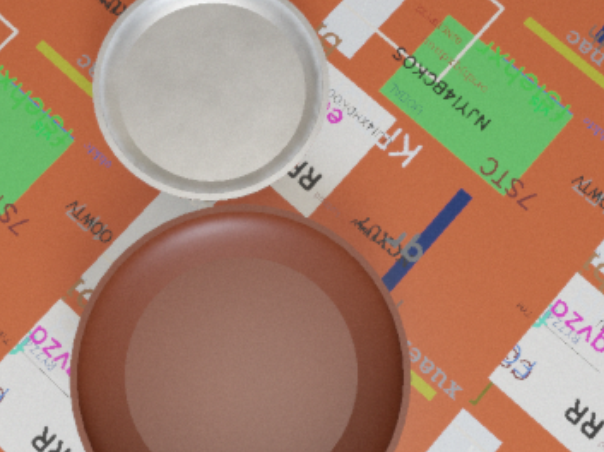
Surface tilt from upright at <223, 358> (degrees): 90 deg
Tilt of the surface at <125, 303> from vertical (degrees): 63 deg
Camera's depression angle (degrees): 80 deg
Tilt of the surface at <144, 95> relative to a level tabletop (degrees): 0 deg
